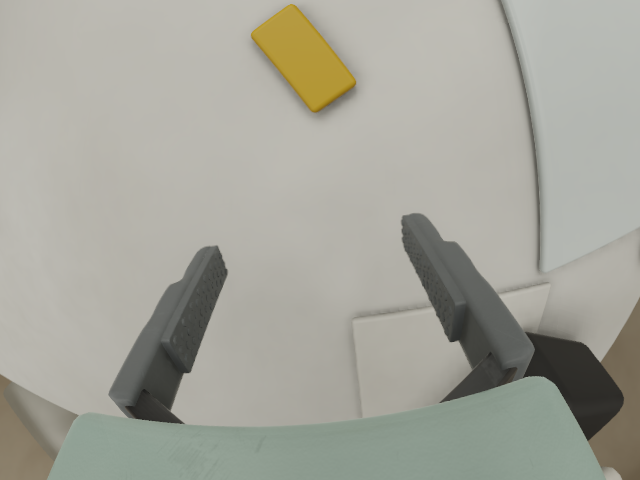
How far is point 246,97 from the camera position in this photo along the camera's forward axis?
0.15 metres

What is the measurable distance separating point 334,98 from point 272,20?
51 millimetres

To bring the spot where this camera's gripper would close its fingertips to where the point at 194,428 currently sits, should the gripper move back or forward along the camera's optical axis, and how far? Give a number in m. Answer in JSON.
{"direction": "back", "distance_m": 0.096}

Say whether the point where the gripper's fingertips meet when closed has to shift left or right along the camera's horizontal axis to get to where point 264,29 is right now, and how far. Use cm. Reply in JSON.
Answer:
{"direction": "left", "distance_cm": 2.3}

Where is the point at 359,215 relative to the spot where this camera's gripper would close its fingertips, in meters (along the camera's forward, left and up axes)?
(0.040, -0.027, 0.016)

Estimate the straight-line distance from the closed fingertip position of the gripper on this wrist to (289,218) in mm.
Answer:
46

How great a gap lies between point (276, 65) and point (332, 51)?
0.093ft

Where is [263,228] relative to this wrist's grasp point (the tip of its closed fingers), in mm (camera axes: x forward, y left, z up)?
(44, 29, 9)

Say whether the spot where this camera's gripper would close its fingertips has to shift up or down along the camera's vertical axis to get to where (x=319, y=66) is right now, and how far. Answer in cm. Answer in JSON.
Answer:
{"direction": "up", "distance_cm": 8.6}

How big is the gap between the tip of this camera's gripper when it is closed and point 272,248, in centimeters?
5.5

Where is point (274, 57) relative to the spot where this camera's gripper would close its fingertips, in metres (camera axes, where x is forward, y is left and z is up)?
(-0.003, 0.018, 0.091)

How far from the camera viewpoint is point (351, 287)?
0.642 feet

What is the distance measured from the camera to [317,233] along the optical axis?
0.590 feet

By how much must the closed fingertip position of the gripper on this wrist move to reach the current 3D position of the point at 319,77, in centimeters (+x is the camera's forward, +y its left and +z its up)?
(0.1, -0.4, 8.1)

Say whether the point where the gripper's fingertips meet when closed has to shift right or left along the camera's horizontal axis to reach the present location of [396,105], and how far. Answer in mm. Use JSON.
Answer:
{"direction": "right", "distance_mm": 44}

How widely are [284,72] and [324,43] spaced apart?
0.02 m

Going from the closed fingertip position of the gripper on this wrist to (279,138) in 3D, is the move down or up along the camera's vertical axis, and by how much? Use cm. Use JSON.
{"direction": "up", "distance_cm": 5.6}

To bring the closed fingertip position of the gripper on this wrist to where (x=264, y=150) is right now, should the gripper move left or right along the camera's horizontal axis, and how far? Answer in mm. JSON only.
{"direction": "left", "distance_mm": 26}

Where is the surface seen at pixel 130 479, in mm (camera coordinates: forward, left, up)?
(29, 28, -35)

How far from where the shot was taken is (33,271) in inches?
7.80
